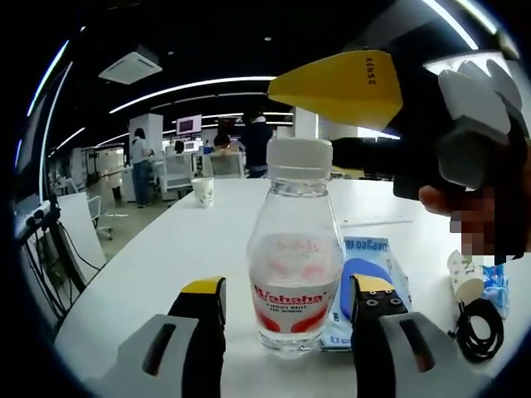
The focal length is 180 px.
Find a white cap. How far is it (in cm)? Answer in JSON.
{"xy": [294, 157], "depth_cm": 7.1}
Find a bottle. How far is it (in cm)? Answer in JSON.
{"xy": [295, 249], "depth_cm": 7.7}
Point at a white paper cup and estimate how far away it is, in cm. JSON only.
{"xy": [203, 186], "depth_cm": 47.8}
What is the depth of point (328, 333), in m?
0.135
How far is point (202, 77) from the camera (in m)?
2.842
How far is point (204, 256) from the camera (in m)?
0.270
